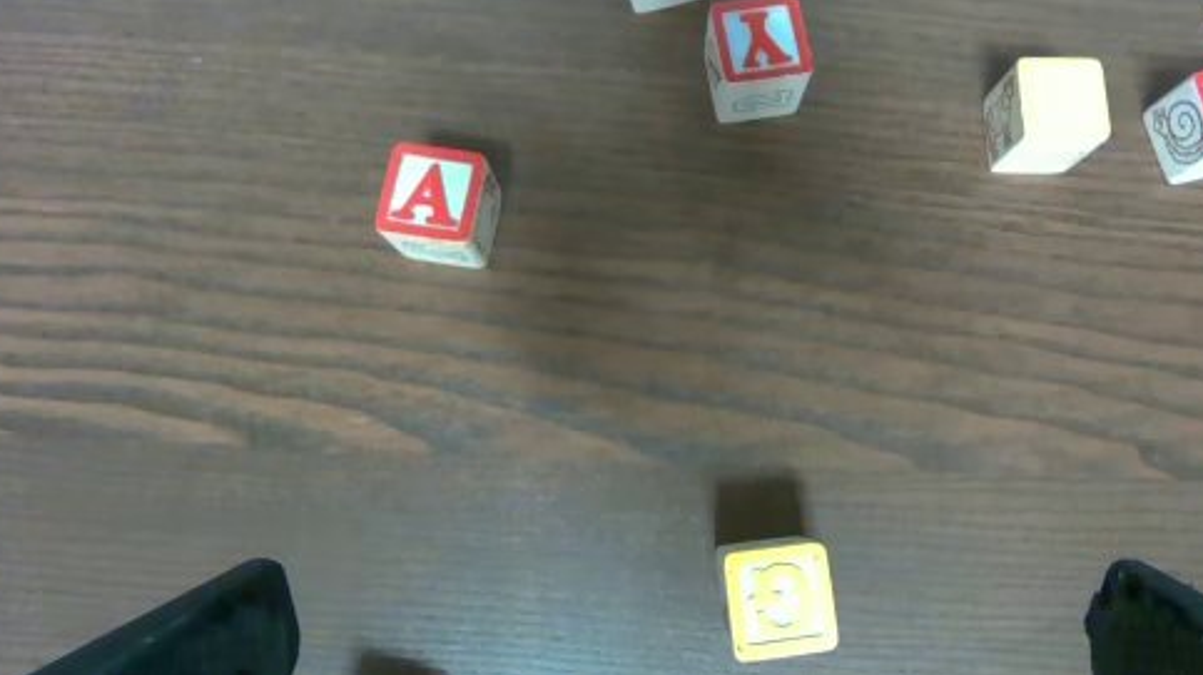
[request] More than 1.3 centimetres wide: is that true of the yellow cube located at (775,571)?
A. Yes
B. No
[reply] A
